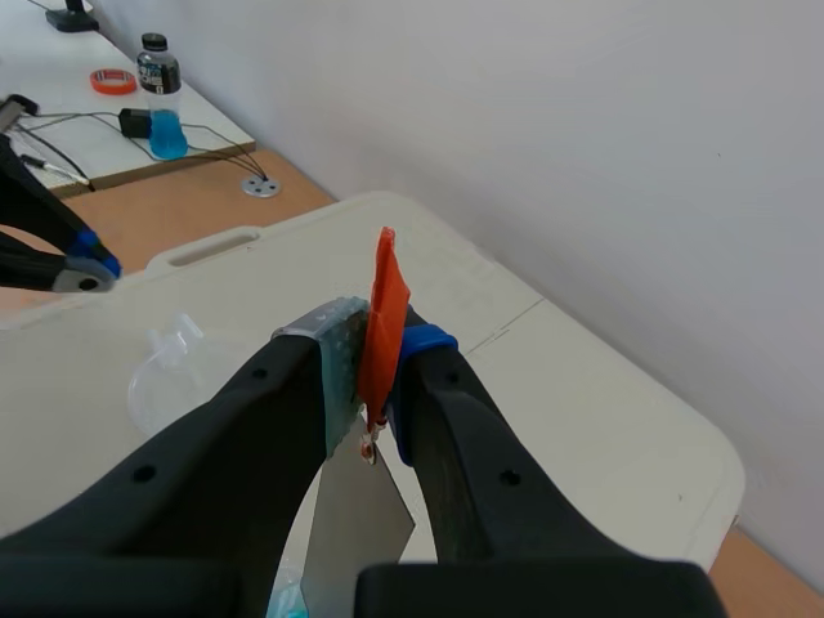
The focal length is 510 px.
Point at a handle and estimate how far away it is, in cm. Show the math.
Position in the image: (224, 241)
Edges: (146, 269), (261, 228)
Apparent size = sqrt((261 - 146)^2 + (269 - 228)^2) = 122 px
Real size: about 13.4 cm
Depth = focal length * real size / apparent size = 510 * 13.4 / 122 = 56.0 cm
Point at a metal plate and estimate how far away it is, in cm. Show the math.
Position in the image: (255, 187)
Edges: (241, 182), (279, 191)
Apparent size = sqrt((279 - 241)^2 + (191 - 182)^2) = 39 px
Real size: about 7.8 cm
Depth = focal length * real size / apparent size = 510 * 7.8 / 39 = 102.0 cm
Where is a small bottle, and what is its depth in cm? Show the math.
Position in the image: (159, 70)
Edges: (154, 34), (170, 159)
Apparent size = sqrt((170 - 154)^2 + (159 - 34)^2) = 126 px
Real size: about 22.8 cm
Depth = focal length * real size / apparent size = 510 * 22.8 / 126 = 92.3 cm
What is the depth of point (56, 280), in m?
0.260
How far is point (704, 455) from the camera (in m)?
0.500
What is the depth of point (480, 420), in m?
0.077
